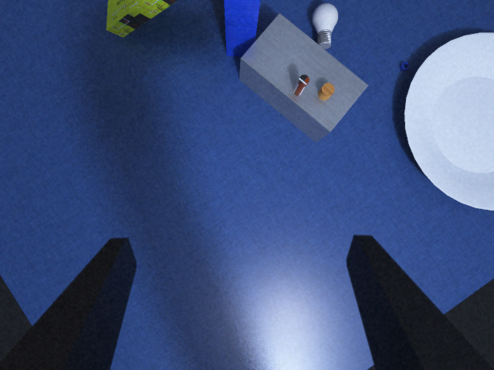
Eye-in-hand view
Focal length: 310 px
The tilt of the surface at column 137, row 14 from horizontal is 90°.
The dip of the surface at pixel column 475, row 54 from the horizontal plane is 28°.
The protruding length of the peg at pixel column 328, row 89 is 1.5 centimetres.
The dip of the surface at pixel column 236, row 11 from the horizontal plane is 90°.
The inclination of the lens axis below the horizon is 86°.
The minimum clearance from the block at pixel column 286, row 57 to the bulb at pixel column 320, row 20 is 2.4 centimetres.
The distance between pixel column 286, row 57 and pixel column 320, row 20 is 8.6 centimetres.
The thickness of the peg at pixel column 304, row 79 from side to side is 1.0 centimetres.
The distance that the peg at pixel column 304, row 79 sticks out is 3.1 centimetres.
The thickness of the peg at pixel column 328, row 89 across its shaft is 1.4 centimetres.
